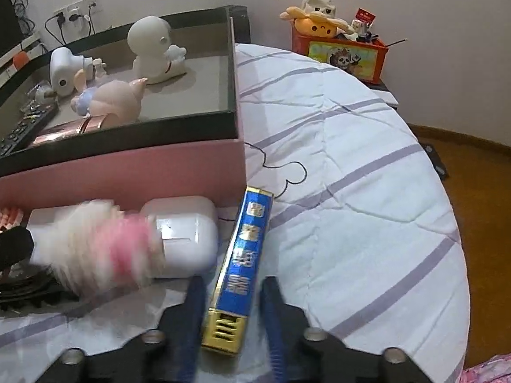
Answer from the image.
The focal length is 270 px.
Which one's nearer, the gold-capped blue tube or the striped white cover? Answer: Looks like the gold-capped blue tube.
open gripper how much for the gold-capped blue tube? Answer: About 1.5 cm.
